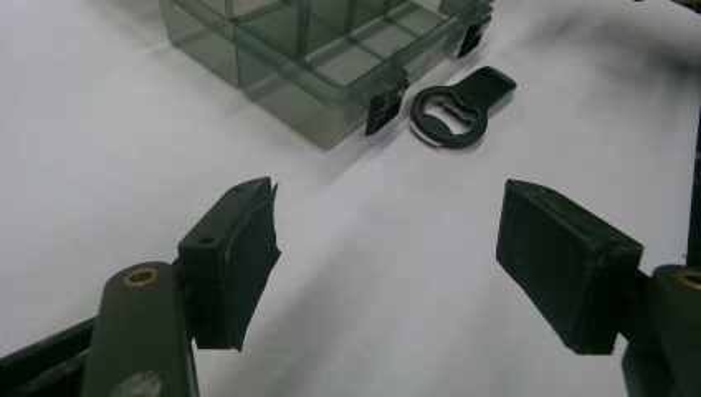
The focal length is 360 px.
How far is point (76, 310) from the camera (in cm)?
12.6
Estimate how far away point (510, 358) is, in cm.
14.3
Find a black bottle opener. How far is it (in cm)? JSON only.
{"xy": [468, 98], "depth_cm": 22.5}
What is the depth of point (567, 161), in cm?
22.2
